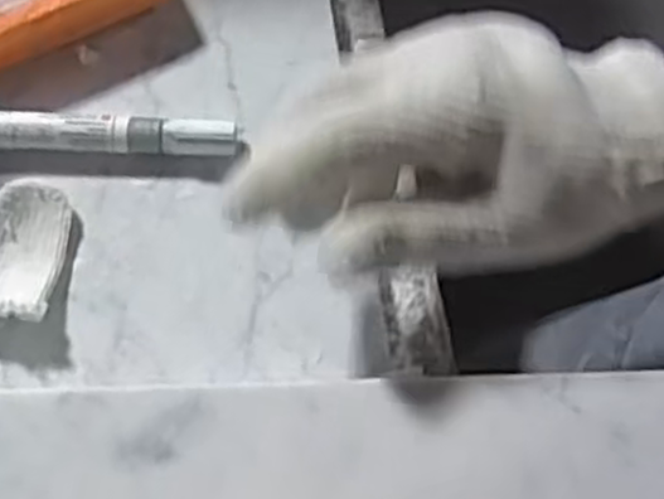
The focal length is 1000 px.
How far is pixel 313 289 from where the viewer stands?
0.406m

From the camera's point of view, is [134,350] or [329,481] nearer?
[329,481]

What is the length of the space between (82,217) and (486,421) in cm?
18.2

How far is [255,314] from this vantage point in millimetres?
408

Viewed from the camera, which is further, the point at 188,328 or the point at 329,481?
the point at 188,328

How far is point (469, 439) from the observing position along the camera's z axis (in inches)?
13.33

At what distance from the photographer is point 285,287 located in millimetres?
408

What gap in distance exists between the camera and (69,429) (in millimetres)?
335

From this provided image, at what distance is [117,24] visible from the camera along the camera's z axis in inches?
16.69

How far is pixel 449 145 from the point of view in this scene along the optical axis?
30.8 cm

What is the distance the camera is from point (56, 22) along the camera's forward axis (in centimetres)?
40.6

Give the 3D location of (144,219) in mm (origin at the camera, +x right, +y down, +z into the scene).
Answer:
(-78, -12, 410)

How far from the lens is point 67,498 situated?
0.328 meters

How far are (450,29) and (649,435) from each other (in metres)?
0.152

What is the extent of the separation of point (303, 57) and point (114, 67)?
0.269ft

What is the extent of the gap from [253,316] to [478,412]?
0.109 m

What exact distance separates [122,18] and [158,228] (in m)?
0.094

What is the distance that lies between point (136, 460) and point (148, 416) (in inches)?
0.57

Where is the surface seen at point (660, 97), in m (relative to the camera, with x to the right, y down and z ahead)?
(0.107, -0.049, 0.322)

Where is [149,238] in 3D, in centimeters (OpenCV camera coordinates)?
(-7.5, -0.5, 41.0)

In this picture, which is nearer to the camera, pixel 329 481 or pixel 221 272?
pixel 329 481
